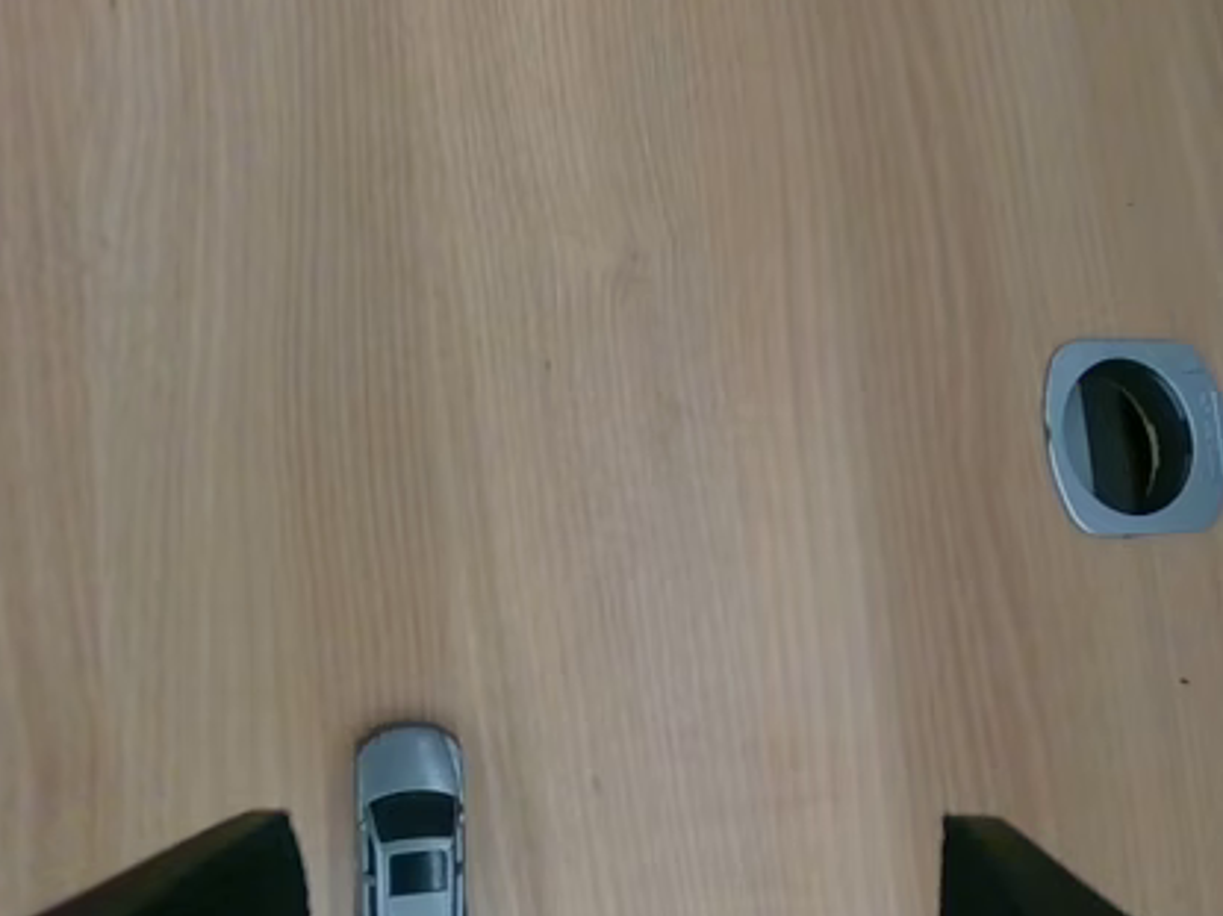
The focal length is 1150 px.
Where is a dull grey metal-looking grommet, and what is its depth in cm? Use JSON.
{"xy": [1141, 428], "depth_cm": 40.5}
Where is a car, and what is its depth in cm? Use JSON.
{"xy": [408, 767], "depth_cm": 28.7}
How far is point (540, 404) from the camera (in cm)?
32.8
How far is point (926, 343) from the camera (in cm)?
37.7
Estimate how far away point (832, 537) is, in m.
0.356
